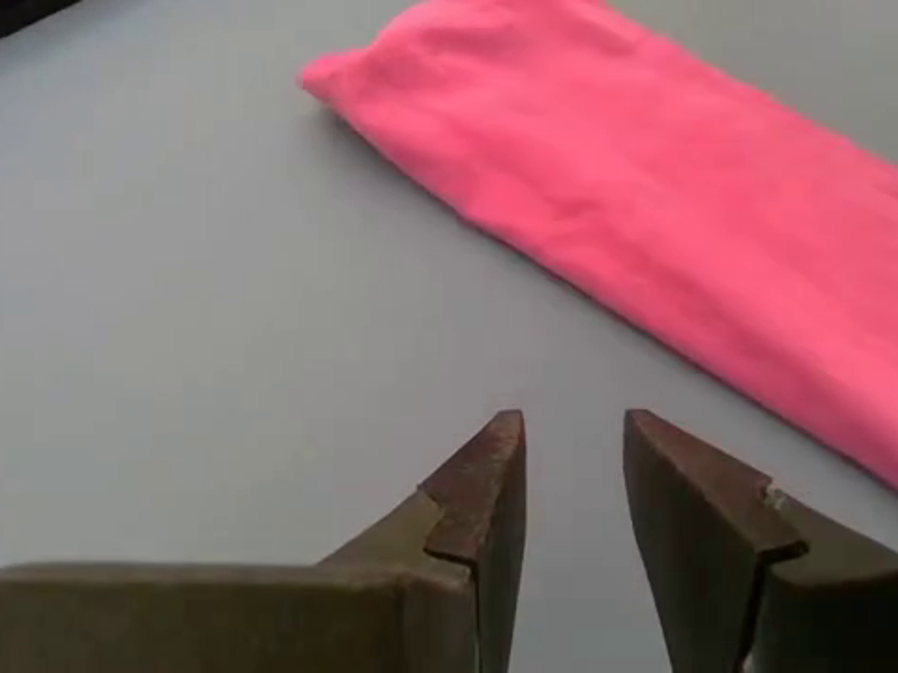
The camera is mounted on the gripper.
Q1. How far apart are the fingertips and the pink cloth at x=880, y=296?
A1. 5.4 in.

